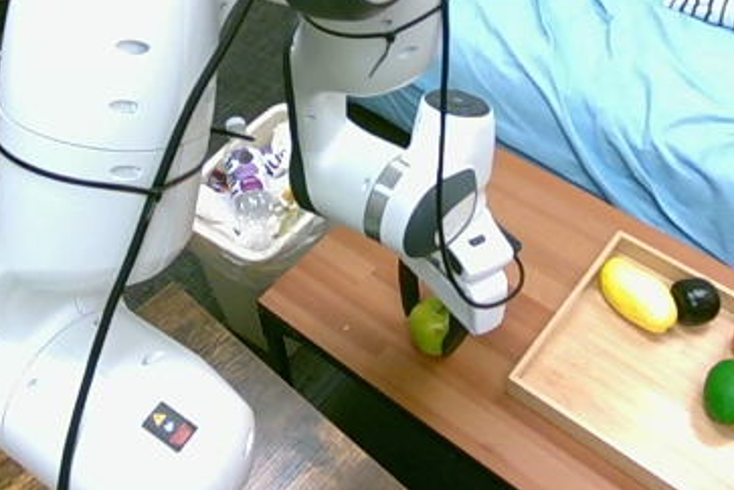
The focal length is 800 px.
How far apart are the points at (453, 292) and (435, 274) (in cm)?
3.5
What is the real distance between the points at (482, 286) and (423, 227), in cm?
14.7
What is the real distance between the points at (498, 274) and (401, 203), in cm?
17.9
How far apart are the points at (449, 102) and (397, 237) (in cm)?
14.5
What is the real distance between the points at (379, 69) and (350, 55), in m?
0.023
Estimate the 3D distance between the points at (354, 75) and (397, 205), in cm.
18.2
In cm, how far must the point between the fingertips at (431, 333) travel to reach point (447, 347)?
5.3
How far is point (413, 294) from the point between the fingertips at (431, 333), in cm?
5.3
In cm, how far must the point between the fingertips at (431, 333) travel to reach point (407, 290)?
6.2
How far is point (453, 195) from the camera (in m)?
0.751
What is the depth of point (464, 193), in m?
0.760
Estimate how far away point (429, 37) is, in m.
0.573
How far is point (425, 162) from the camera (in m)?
0.759
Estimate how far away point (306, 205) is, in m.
0.807
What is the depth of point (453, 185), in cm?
75.5
